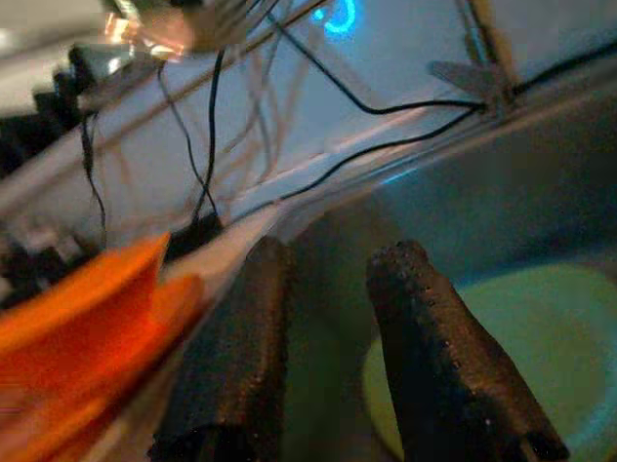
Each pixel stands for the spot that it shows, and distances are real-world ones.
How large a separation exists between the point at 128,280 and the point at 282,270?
217mm

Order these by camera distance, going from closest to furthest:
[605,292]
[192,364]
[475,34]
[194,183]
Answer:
[192,364] → [605,292] → [475,34] → [194,183]

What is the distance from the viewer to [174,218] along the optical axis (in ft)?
2.042

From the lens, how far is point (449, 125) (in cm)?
44.8

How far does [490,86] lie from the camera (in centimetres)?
36.4

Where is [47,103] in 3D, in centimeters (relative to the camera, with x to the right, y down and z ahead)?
(-46.1, -22.5, 67.5)

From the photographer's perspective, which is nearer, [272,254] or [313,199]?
[272,254]

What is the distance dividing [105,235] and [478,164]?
2.014ft

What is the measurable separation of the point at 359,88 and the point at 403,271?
443 mm

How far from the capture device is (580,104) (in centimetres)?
34.2

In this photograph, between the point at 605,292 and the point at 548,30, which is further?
the point at 548,30

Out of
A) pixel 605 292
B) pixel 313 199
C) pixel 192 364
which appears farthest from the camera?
pixel 313 199

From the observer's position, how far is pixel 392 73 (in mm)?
463

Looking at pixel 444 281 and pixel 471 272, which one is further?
pixel 471 272

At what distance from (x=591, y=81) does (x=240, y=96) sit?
0.391 meters

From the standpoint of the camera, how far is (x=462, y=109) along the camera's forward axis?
0.441 m

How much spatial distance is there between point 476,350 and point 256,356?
0.036 m

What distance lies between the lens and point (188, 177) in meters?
0.590

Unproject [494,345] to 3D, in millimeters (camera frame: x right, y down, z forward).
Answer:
(32, 19, 66)

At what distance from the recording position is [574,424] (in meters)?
0.242

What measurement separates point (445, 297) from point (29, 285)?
0.733m

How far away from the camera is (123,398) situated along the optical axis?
225mm

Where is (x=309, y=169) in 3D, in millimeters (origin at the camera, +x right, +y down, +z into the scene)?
(2, -86, 536)
